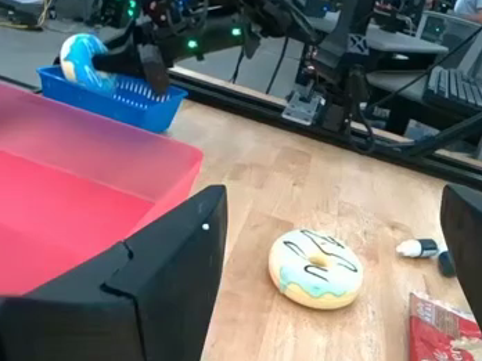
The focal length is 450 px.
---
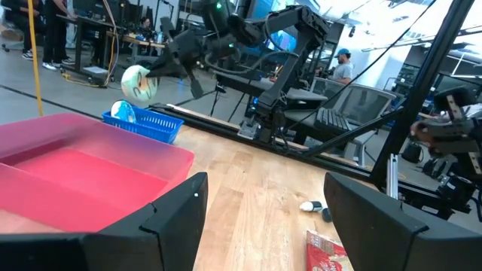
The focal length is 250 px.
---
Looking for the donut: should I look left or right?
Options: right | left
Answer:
left
